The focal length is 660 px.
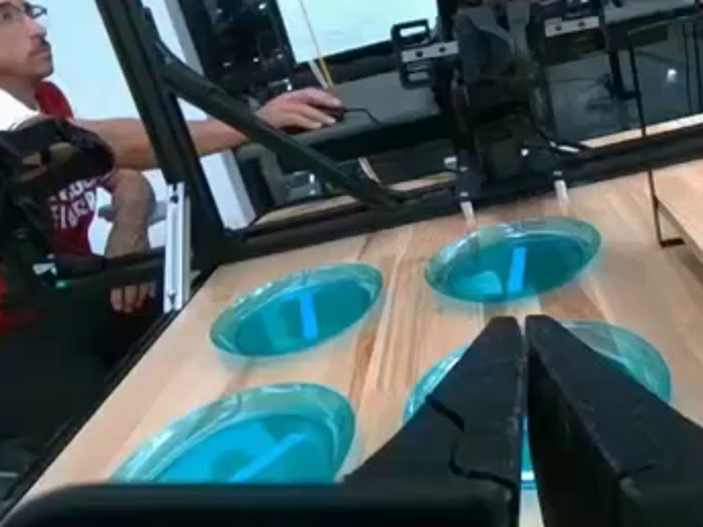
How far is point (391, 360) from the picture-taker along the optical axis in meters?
0.490

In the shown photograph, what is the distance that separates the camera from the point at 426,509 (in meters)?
0.035

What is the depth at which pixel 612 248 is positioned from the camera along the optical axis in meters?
0.546

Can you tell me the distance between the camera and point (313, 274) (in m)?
0.660

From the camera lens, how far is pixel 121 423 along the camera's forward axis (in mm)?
529

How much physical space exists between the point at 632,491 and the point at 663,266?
19.16 inches

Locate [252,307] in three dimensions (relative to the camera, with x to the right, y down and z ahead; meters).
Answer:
(-0.088, 0.039, 0.636)

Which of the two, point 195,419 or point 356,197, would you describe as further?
point 356,197

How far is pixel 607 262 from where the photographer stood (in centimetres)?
52.5

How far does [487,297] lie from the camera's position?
0.532m

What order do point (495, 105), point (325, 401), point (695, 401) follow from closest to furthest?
1. point (695, 401)
2. point (325, 401)
3. point (495, 105)

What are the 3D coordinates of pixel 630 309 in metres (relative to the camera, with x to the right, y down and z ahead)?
(0.198, 0.033, 0.450)

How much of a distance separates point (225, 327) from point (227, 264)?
216 mm

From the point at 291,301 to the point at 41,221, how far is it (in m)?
0.366

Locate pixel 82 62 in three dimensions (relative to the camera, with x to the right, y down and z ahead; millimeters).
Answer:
(-943, -721, 2504)

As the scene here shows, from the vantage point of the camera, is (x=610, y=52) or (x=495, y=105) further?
(x=610, y=52)

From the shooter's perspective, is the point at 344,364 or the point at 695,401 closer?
the point at 695,401

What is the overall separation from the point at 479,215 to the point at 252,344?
11.17 inches

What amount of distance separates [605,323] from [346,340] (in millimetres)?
206

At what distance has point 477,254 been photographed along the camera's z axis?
1.985 feet

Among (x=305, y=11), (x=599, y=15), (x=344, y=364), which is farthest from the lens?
(x=305, y=11)

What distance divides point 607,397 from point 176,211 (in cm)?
73.1

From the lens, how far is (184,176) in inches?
30.49
